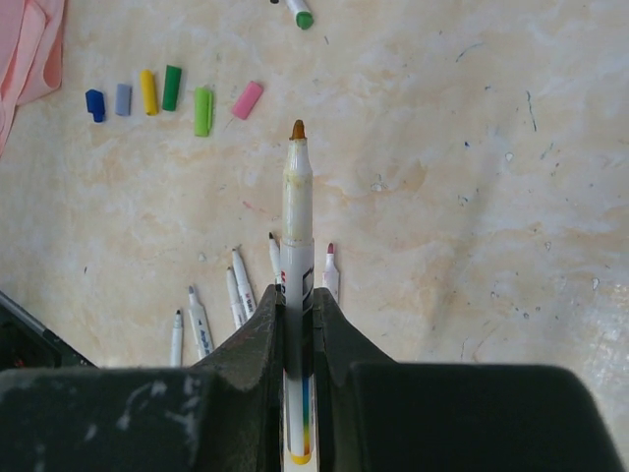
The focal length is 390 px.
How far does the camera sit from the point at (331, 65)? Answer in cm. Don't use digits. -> twenty-eight centimetres
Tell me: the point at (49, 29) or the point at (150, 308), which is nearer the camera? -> the point at (150, 308)
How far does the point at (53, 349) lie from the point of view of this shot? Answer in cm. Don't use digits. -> forty-five centimetres
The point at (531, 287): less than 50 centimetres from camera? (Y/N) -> Y
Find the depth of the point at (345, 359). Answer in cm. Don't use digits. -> eight centimetres
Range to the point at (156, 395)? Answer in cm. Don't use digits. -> three centimetres
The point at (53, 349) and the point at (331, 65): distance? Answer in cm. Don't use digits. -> forty-four centimetres
